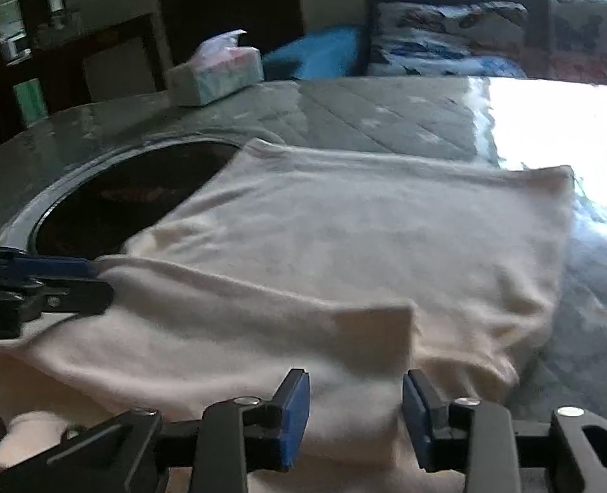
How far away does point (9, 422) sit from the point where this was shot? Round it.
20 cm
How far away does point (453, 489) sit from the point where this was shot? Round it.
13 cm
How far away does point (242, 274) sit from the point where this was shot? Round it.
28 cm
How far away does point (366, 328) sit from the point where this was shot? Round it.
19 cm
How far away does point (304, 176) sit from the point where this was shot? Round it.
37 cm
How far away does point (148, 201) sit from the point where this was shot? Round it.
42 cm
